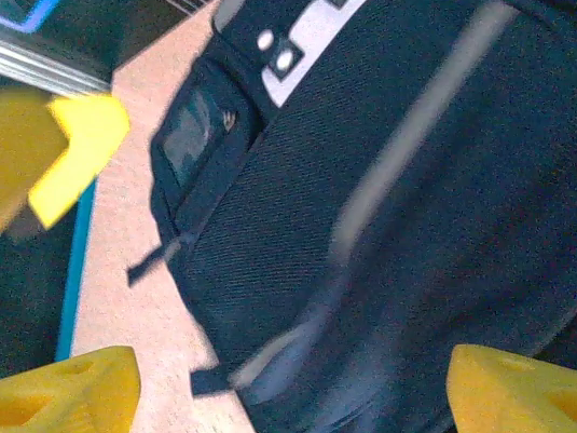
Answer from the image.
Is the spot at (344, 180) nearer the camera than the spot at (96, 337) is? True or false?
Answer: True.
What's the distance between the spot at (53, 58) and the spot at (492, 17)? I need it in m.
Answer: 0.753
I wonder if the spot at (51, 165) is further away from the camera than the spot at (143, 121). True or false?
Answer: False.
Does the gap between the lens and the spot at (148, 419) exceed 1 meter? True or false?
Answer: False.
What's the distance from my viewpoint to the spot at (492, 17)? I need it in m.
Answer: 0.189
